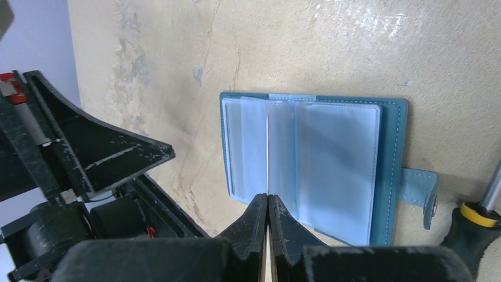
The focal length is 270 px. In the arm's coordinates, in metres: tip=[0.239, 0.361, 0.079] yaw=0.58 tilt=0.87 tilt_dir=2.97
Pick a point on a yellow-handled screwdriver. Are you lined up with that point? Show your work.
Yellow-handled screwdriver: at (477, 229)
Spot straight below the gripper: (322, 176)
Offset right in the picture ≈ 0.090 m
Offset up in the picture ≈ -0.009 m
Picture right, in the arm's axes = (cos(yaw), sin(yaw)) = (cos(0.58), sin(0.58)) = (0.836, 0.548)
Picture up, in the arm's axes = (-sin(yaw), cos(yaw)) = (-0.548, 0.836)
Move = offset right · picture right + offset up · picture up = 0.090 · (0.836, 0.548) + (-0.009) · (-0.548, 0.836) = (0.080, 0.042) m
Target = tip + move = (0.239, 0.361) + (0.080, 0.042) = (0.319, 0.403) m
Length of the move = √(0.080² + 0.042²) = 0.090 m
Lined up (within 0.02 m)? 0.090 ≥ 0.02, so no
